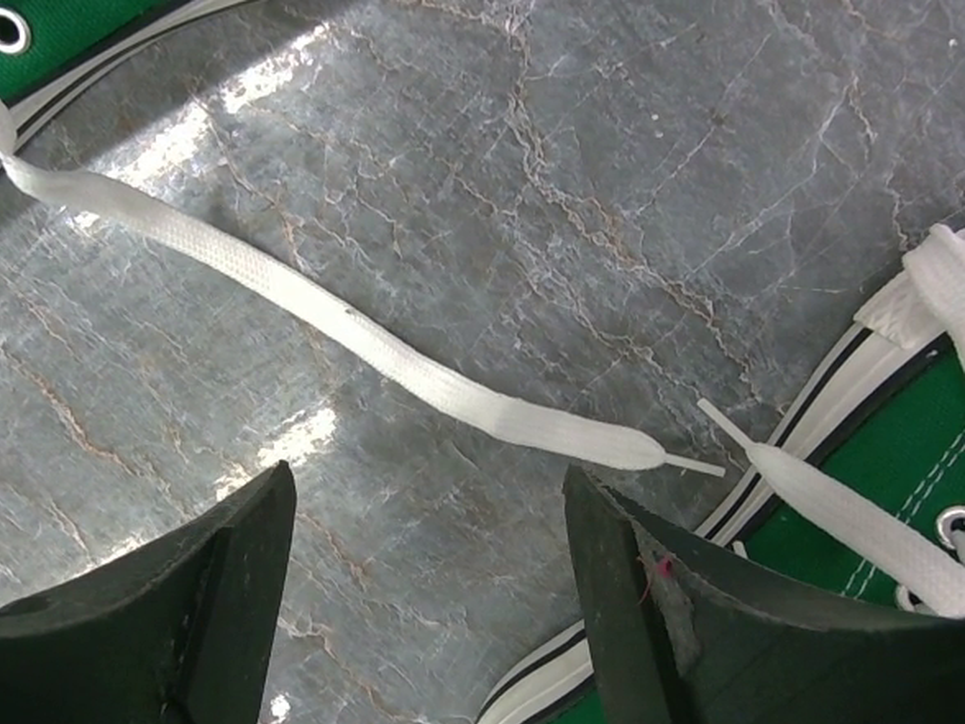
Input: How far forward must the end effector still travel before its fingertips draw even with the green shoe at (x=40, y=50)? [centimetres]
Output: around 5.5 centimetres
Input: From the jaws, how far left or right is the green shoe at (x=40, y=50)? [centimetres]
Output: 7.7 centimetres to the left
